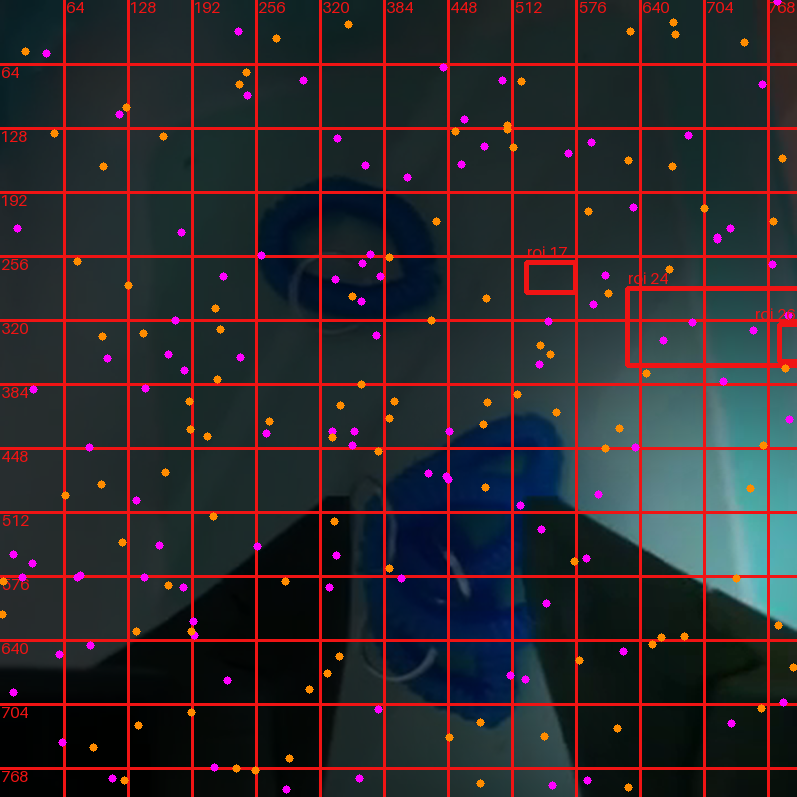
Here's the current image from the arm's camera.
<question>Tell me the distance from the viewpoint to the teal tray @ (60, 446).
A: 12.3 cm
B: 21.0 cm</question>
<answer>B</answer>
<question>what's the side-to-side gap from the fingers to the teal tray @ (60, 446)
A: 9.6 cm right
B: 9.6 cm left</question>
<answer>B</answer>
